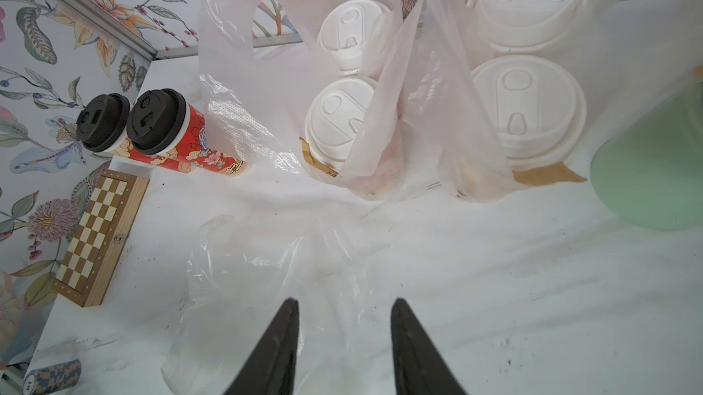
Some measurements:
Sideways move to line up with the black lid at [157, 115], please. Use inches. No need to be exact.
Approximately 9 inches to the left.

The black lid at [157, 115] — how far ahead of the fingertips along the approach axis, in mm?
Around 265 millimetres forward.

